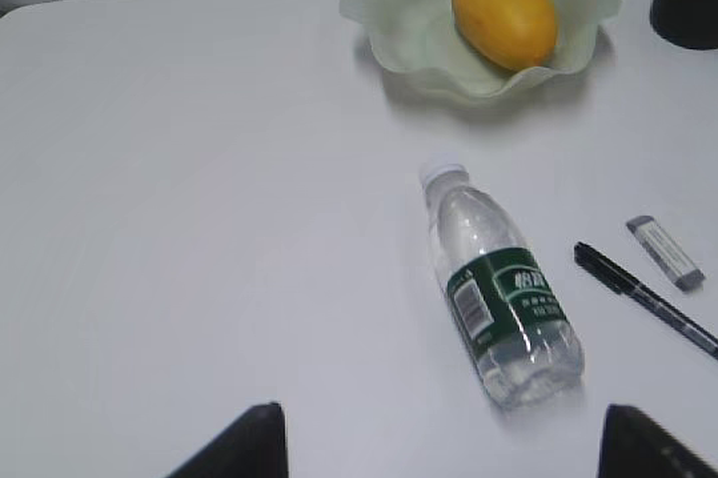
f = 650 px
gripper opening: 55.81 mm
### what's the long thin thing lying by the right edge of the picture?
a black pen or marker

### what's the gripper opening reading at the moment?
the gripper opening reads 55.81 mm.

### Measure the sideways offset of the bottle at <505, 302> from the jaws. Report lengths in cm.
right by 3.8 cm

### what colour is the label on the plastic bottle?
mostly dark green

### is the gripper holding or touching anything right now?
no, the gripper is open and isn't holding anything.

